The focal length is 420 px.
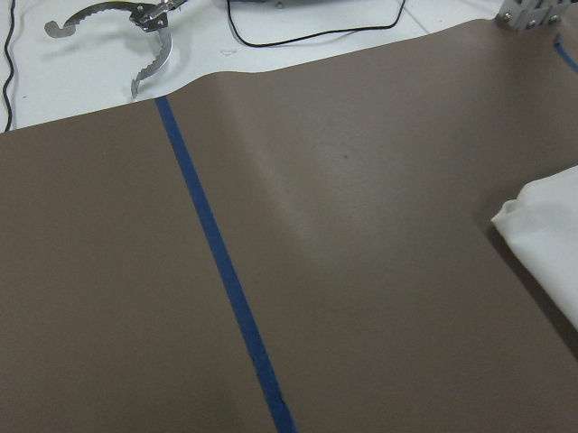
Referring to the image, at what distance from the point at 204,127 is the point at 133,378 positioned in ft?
0.646

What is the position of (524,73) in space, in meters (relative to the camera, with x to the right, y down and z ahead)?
(0.231, -0.144, 0.413)

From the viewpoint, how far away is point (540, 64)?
16.63 inches

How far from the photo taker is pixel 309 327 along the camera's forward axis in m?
0.261

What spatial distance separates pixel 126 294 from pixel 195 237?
0.057 metres

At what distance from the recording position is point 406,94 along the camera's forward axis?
38.4cm

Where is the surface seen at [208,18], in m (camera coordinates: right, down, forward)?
(-0.116, -0.286, 0.599)

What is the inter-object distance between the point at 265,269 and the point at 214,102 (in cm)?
16.1

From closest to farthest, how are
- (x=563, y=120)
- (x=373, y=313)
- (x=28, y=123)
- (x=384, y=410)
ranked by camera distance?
(x=384, y=410) → (x=373, y=313) → (x=563, y=120) → (x=28, y=123)

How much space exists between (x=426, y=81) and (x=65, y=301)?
1.149 ft

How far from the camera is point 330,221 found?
30.4 centimetres

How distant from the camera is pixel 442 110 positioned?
37.5 cm

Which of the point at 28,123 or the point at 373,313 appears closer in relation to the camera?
the point at 373,313

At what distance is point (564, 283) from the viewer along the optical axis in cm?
28.7

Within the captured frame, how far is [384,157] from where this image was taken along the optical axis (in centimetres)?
34.0

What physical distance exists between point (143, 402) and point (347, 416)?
0.114 meters

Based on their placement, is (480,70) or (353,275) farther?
(480,70)

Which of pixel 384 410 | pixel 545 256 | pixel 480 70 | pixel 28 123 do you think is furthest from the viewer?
pixel 28 123

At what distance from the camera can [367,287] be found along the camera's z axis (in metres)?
0.278

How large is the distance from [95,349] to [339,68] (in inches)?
12.23

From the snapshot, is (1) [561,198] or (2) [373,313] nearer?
(2) [373,313]

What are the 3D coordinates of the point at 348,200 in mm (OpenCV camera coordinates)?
(44, -14, 315)

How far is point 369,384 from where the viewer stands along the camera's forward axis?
0.245 metres
